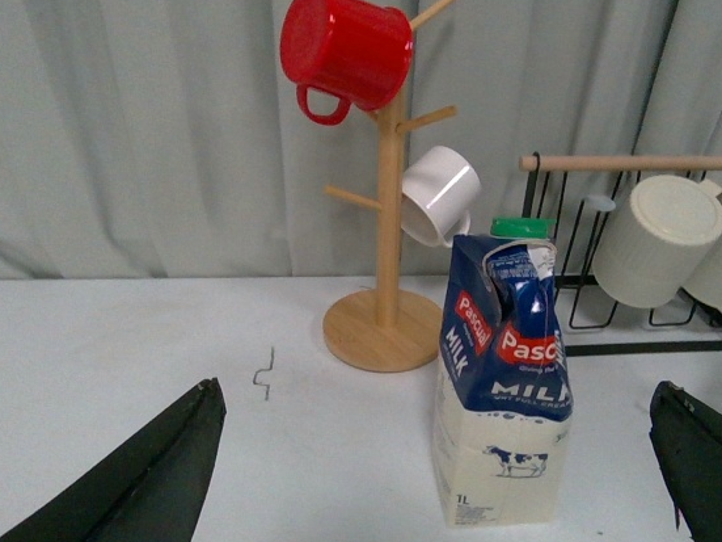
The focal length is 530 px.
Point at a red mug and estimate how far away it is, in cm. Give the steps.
Location: (346, 46)
Endpoints: (280, 39), (403, 81)
Size in pixels = √((403 - 280)² + (81 - 39)²) = 130 px
Actual size ≈ 9.0 cm
Distance from the camera = focal length · actual size / size in pixels = 530 · 9.0 / 130 = 36.7 cm
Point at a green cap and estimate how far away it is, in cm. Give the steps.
Location: (506, 227)
Endpoints: (492, 228), (549, 228)
Size in pixels = 549 - 492 = 57 px
Actual size ≈ 3.1 cm
Distance from the camera = focal length · actual size / size in pixels = 530 · 3.1 / 57 = 28.8 cm
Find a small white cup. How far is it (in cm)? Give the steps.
Location: (442, 187)
Endpoints: (424, 243), (451, 150)
Size in pixels = √((451 - 424)² + (243 - 150)²) = 97 px
Actual size ≈ 8.8 cm
Distance from the camera = focal length · actual size / size in pixels = 530 · 8.8 / 97 = 48.1 cm
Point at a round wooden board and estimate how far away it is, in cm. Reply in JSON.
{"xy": [404, 345], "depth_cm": 48.8}
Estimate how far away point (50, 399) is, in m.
0.44
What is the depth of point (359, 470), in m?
0.39
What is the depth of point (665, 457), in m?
0.09
